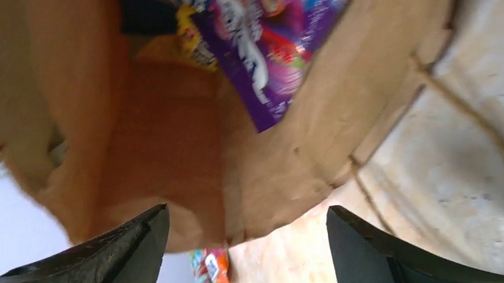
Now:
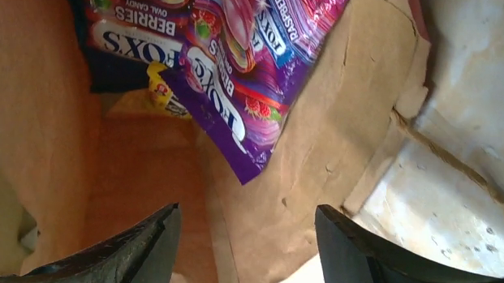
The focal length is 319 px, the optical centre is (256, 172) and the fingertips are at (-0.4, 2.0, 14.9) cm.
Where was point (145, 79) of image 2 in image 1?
[174, 23]
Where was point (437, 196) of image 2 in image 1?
[444, 146]
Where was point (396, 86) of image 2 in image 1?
[418, 30]
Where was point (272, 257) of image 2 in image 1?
[279, 203]
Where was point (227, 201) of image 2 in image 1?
[242, 150]
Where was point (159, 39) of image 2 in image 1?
out of view
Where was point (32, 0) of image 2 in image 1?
out of view
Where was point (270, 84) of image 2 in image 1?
[296, 29]
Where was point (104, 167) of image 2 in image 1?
[128, 108]
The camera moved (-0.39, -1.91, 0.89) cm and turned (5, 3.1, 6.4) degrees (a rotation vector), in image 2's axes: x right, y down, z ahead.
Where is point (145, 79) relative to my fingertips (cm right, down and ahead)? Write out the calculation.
Match in image 1: (174, 23)
Lens distortion: small, but the point shifts too little to triangulate reliably
Depth by eye ~ 33.8 cm
Right of the camera = (x - centre x) * depth / focal length = (145 - 256) * 33.8 / 319 = -11.8 cm
Down from the camera = (y - centre y) * depth / focal length = (79 - 172) * 33.8 / 319 = -9.9 cm
From the fingertips = (right, down, depth) - fingertips = (-11.8, -9.9, 33.8) - (-0.4, 2.0, 14.9) = (-11.4, -11.9, 18.9) cm
Would the fingertips close on that exact spot? no
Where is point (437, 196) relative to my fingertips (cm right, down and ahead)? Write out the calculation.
Match in image 1: (444, 146)
Lens distortion: small
Without the rotation = (444, 146) rotated by (-5, -3.1, -6.4) degrees = (418, 155)
Disparity in y = 155 - 196 = -41 px
Pixels from centre = 155 - 172 = -17 px
Depth = (focal length * move down - pixels from centre * move ahead) / disparity = (319 * (-1.91) - (-17) * 0.89) / (-41) = (-609.29 - (-15.13)) / (-41) = -594.16 / (-41) = 14.5 cm
Right of the camera = (x - centre x) * depth / focal length = (437 - 256) * 14.5 / 319 = 8.2 cm
Down from the camera = (y - centre y) * depth / focal length = (196 - 172) * 14.5 / 319 = 1.1 cm
From the fingertips = (right, down, depth) - fingertips = (8.2, 1.1, 14.5) - (-0.4, 2.0, 14.9) = (8.6, -0.9, -0.4) cm
Would the fingertips close on that exact spot? no
